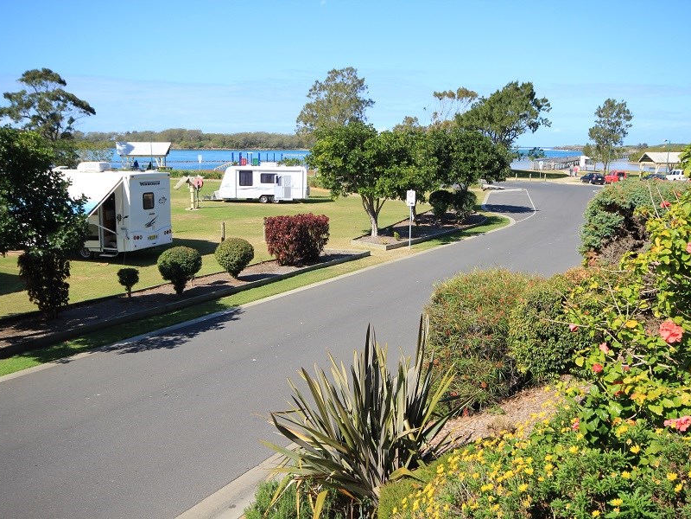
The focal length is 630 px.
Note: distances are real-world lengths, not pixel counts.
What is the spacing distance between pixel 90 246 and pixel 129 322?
26.7 ft

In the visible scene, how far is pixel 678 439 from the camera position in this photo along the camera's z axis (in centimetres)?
379

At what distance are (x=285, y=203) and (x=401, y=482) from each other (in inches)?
1432

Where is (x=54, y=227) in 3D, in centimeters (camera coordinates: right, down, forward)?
(-523, -57, 1136)

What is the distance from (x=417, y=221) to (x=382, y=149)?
7.52 m

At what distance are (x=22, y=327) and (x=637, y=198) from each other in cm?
1194

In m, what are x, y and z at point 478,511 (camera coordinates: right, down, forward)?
(0.78, 1.47, 3.68)

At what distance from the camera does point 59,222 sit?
37.0 feet

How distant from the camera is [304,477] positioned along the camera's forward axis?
17.4 feet

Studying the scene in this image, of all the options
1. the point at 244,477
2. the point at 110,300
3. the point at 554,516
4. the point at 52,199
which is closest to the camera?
the point at 554,516

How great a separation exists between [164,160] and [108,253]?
4841 centimetres

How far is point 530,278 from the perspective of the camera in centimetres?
819

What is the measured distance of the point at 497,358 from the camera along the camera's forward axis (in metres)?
7.50

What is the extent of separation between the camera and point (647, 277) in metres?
5.59

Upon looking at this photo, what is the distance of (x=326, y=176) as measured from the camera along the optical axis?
2430 centimetres

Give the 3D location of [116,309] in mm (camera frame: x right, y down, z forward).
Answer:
(-5110, 1106, 14060)

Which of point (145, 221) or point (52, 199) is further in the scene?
point (145, 221)

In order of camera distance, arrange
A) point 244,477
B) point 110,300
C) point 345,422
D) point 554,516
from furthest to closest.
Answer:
point 110,300 → point 244,477 → point 345,422 → point 554,516

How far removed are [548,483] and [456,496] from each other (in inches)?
26.8

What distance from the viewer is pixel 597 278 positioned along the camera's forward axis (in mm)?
6517

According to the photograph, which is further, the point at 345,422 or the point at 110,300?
the point at 110,300

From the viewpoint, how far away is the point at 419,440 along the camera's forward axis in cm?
563

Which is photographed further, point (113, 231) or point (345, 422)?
point (113, 231)
